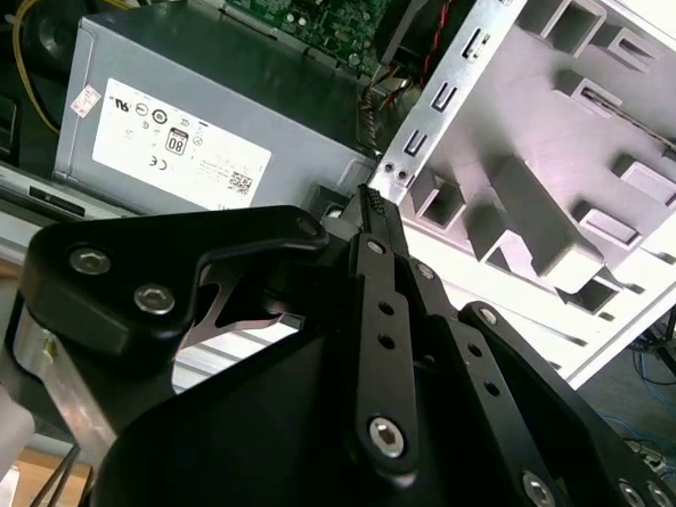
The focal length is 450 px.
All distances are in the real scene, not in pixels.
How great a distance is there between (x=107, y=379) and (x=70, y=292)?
0.01 metres

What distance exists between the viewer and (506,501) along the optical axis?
2.55 inches

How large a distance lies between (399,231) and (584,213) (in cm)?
30.2

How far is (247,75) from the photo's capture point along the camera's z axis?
223 mm

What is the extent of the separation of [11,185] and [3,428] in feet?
0.94

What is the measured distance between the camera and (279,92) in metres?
0.22

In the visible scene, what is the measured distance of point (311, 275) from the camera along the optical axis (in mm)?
111

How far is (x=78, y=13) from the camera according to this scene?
315 millimetres

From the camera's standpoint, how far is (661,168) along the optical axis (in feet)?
1.18

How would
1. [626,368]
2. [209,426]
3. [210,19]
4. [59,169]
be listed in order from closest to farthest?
[209,426] < [59,169] < [210,19] < [626,368]

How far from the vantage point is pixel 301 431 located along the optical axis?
0.229 feet

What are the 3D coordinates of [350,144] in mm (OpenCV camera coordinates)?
(6, -52, 213)

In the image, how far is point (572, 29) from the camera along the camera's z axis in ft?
0.95

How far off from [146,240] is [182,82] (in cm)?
13.3

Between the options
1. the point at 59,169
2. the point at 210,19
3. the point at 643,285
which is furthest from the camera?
the point at 643,285

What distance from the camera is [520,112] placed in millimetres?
344

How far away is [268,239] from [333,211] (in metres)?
0.11

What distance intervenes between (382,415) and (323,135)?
0.519 feet

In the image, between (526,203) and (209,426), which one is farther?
(526,203)

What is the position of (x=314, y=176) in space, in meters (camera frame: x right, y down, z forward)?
(-0.011, -0.037, 0.215)

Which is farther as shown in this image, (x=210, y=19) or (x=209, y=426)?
(x=210, y=19)

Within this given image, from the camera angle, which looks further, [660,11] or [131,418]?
[660,11]

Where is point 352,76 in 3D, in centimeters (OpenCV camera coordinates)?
(1.1, -13.0, 33.0)
